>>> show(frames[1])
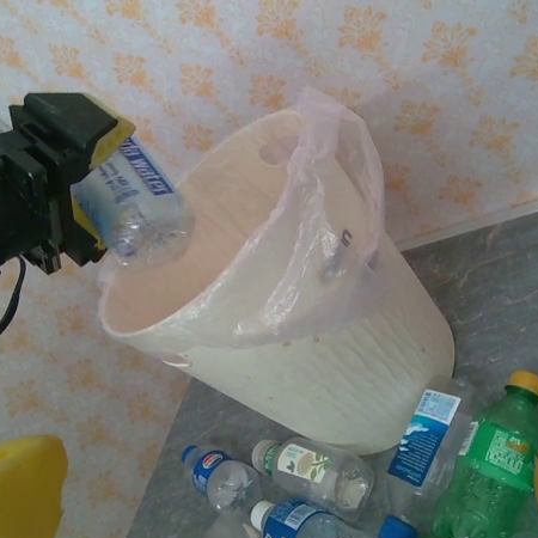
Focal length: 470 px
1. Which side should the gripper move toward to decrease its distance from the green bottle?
right
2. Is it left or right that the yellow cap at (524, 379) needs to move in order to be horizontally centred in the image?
left
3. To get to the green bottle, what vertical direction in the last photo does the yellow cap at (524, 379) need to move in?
down
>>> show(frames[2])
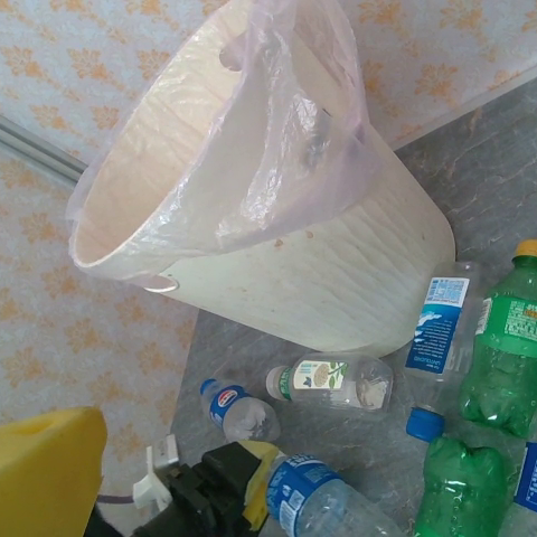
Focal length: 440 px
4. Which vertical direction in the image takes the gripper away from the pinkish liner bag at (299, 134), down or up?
down
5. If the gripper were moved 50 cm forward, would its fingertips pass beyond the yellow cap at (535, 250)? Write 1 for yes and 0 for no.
1
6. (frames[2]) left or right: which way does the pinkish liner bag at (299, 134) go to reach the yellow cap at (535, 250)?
right
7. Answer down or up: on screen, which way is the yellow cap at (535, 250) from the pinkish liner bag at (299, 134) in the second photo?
down
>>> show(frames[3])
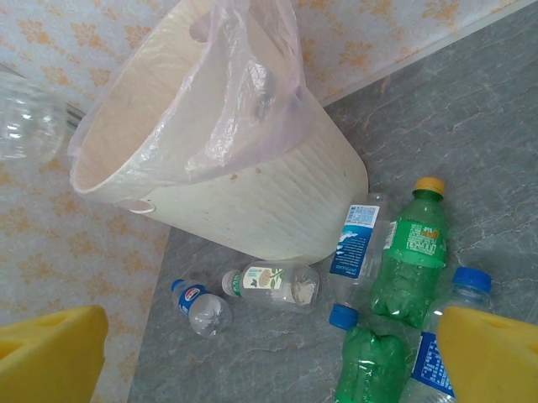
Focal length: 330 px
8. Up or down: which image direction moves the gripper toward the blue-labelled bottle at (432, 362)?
down
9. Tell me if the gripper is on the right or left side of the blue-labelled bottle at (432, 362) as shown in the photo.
left
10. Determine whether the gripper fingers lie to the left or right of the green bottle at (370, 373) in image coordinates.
left
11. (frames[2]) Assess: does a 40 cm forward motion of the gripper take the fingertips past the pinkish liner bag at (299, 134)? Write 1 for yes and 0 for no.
1
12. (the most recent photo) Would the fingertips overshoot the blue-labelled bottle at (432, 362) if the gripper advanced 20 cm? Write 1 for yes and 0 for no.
1
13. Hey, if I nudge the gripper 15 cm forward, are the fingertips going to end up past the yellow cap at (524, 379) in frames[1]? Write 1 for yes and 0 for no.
0
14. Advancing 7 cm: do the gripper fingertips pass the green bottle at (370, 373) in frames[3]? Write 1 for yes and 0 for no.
0
